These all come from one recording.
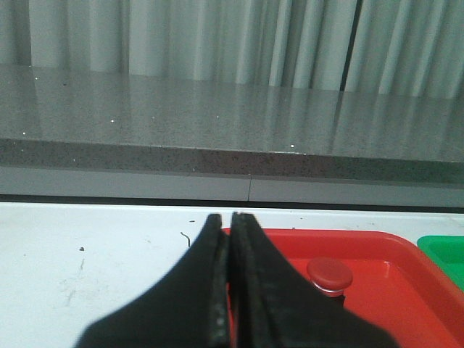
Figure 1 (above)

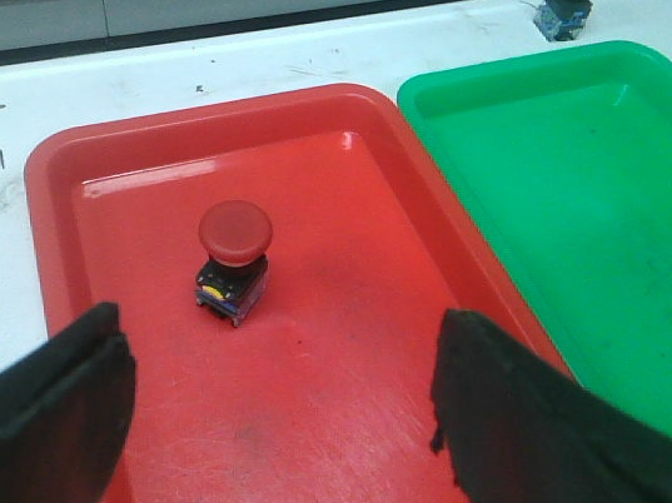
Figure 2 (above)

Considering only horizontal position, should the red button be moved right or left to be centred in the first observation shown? left
